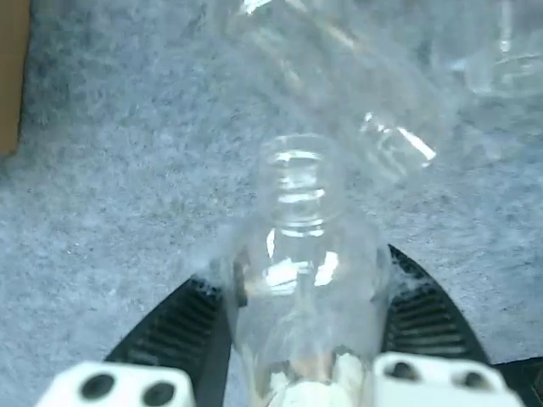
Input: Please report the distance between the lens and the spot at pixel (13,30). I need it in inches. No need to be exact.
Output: 6 inches
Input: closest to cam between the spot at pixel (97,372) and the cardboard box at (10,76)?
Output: the spot at pixel (97,372)
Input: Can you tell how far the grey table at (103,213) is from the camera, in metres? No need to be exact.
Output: 0.20 metres
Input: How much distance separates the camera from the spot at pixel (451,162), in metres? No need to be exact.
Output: 0.18 metres
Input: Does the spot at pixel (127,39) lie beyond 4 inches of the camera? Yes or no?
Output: yes
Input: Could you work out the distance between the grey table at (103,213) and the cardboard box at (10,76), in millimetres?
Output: 77 millimetres
